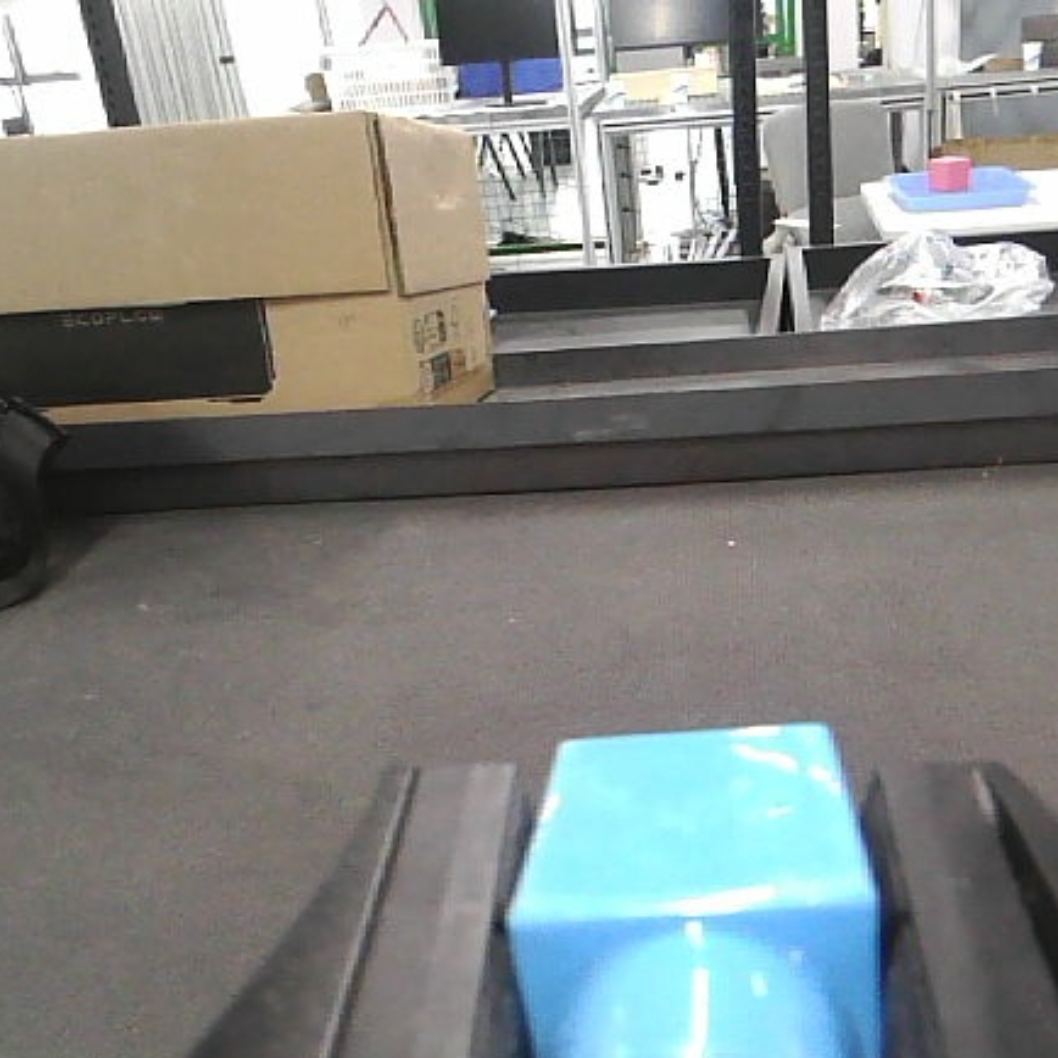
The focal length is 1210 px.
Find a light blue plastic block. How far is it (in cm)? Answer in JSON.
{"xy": [693, 917], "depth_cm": 8.9}
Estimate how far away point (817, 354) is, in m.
1.135
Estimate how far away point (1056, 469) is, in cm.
88.6
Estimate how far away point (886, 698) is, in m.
0.630
